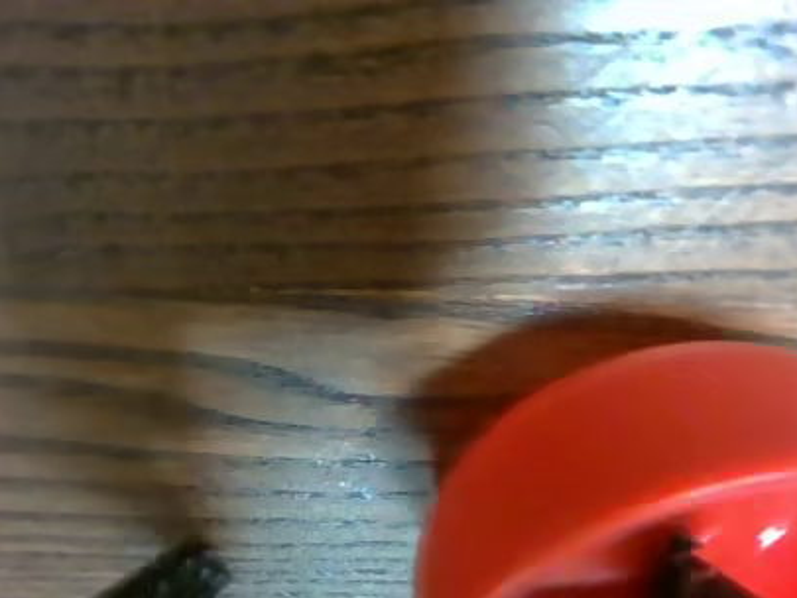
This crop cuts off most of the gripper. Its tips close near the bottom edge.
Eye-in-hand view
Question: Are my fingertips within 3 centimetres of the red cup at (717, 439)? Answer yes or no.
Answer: no

